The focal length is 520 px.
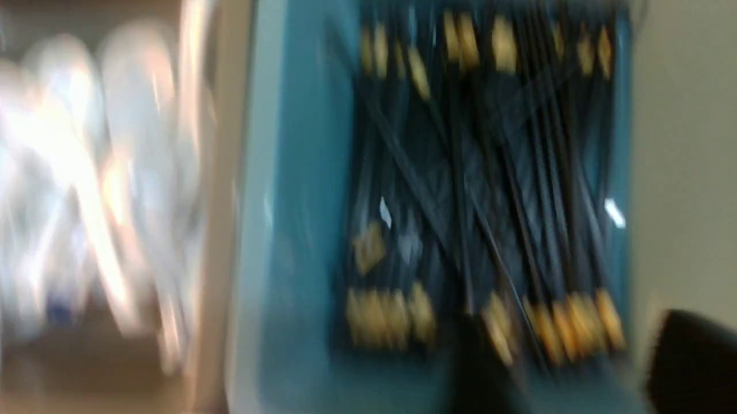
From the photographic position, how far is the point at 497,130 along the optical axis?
30.2cm

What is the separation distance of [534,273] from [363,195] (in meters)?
0.106

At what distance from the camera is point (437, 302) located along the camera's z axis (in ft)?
0.967

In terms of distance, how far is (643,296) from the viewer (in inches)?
11.24

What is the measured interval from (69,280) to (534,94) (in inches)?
11.09

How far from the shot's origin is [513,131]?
0.990ft

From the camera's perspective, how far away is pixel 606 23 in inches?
11.97

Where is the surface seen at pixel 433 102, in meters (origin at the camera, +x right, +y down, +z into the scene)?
(0.032, -0.067, 0.308)

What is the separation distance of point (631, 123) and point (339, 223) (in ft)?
0.574

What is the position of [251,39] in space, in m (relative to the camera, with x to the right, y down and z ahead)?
(-0.060, -0.083, 0.245)

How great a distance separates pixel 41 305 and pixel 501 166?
27.0 cm

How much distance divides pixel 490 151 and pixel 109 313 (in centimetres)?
23.3

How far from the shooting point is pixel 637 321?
286 mm

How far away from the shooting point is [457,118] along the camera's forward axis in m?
0.305

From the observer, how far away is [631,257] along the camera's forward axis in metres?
0.290

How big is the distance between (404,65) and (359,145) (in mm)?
55

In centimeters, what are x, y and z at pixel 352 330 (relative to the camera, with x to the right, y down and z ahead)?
(-1.5, 6.5, 29.5)

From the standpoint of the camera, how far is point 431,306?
0.966 feet
